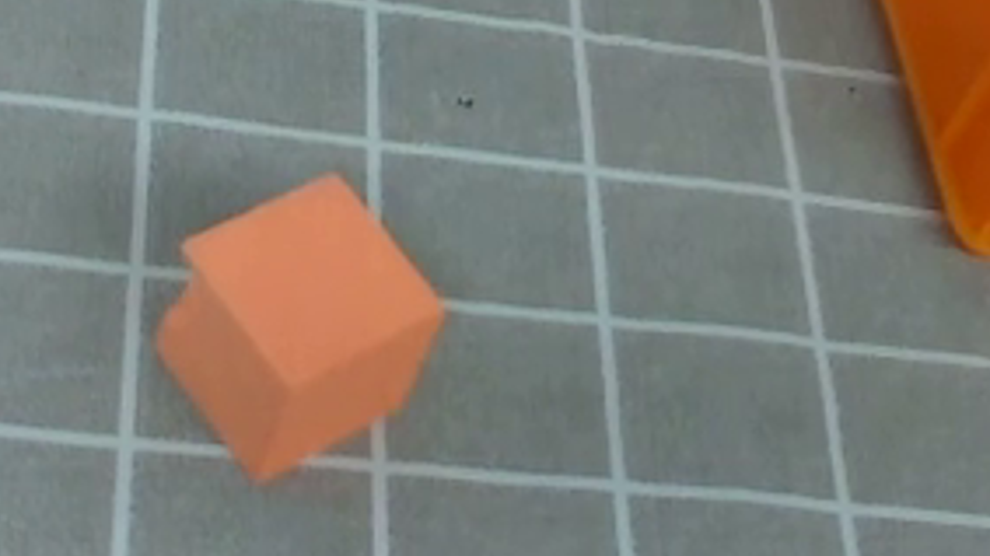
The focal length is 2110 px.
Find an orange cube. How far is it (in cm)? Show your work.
Position in the image: (295, 337)
Edge pixels: (194, 397), (396, 246)
Span in pixels = √((396 − 194)² + (397 − 246)²) = 252 px
Physical span ≈ 4.9 cm
Distance = focal length × physical span ÷ span in pixels = 2110 × 4.9 ÷ 252 = 41.0 cm
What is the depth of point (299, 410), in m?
0.382
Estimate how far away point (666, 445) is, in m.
0.431
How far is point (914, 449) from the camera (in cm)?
44.6
